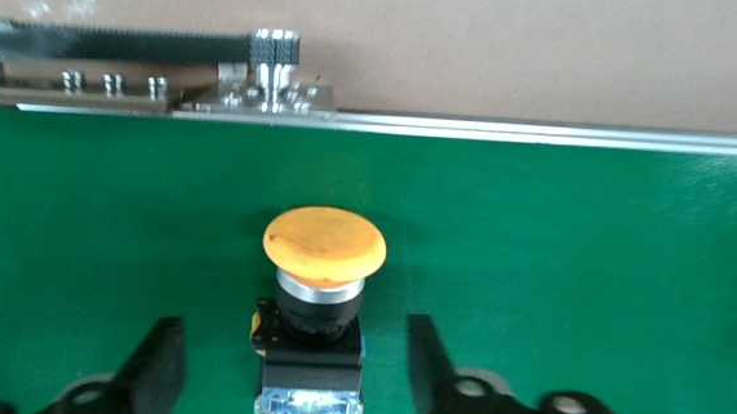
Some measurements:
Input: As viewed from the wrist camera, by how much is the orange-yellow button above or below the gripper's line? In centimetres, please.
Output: 3.1 centimetres up
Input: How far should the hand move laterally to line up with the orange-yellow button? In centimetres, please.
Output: 1.0 centimetres to the right
